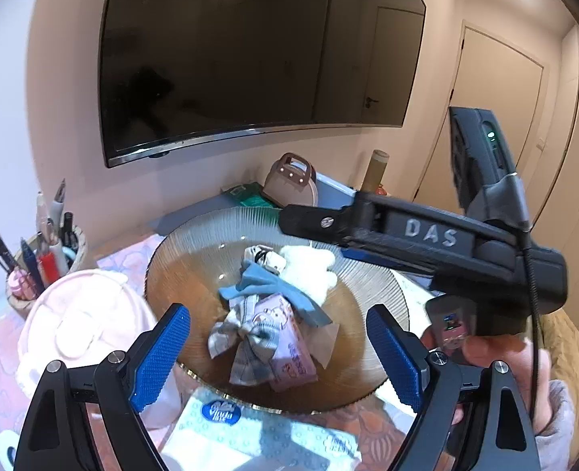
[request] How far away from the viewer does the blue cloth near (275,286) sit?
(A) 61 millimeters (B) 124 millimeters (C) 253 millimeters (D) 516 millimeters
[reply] (C) 253 millimeters
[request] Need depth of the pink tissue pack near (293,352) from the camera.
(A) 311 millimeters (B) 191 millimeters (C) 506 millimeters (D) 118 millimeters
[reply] (B) 191 millimeters
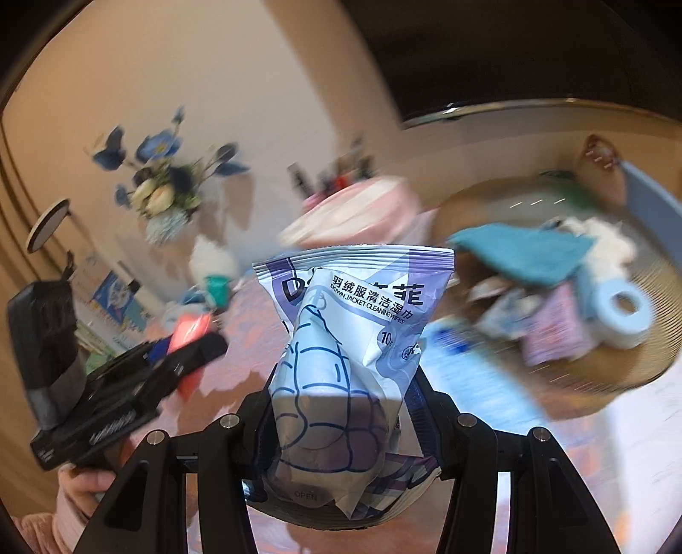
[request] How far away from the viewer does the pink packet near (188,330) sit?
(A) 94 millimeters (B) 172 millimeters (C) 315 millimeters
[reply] (B) 172 millimeters
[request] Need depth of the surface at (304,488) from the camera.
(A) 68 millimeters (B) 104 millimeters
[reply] (A) 68 millimeters
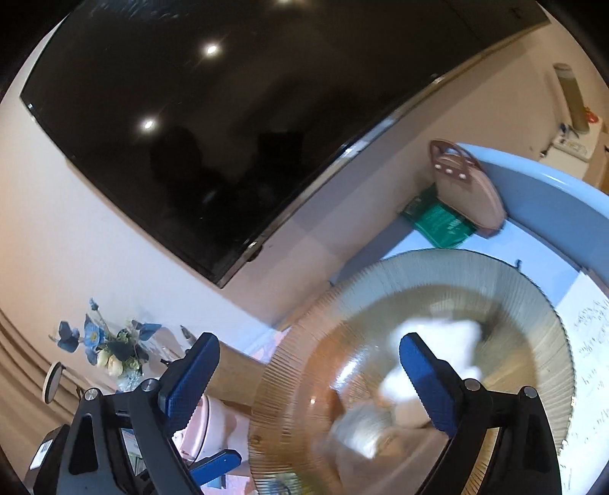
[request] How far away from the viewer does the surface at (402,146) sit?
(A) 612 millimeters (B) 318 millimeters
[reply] (B) 318 millimeters
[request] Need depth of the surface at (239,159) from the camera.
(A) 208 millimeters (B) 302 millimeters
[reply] (A) 208 millimeters
